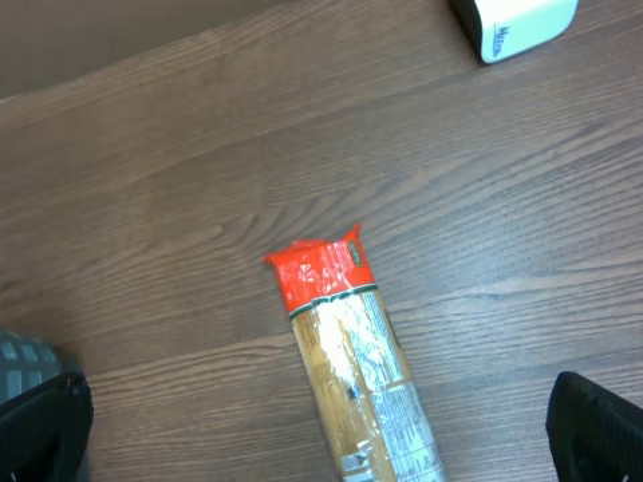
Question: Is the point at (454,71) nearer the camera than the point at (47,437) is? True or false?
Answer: False

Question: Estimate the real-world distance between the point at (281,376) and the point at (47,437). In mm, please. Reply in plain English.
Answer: In the real scene, the point at (281,376) and the point at (47,437) are separated by 326mm, point to point.

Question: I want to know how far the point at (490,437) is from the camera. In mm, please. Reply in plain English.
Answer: From the viewpoint of this photo, the point at (490,437) is 347mm away.

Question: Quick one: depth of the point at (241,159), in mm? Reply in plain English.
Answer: In this image, the depth of the point at (241,159) is roughly 467mm.

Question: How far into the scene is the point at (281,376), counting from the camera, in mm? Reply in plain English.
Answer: The image puts the point at (281,376) at a depth of 394mm.

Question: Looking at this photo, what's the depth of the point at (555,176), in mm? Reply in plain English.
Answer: The estimated depth of the point at (555,176) from the camera is 394mm.

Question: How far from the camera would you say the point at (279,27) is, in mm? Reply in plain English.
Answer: The distance between the lens and the point at (279,27) is 507mm.

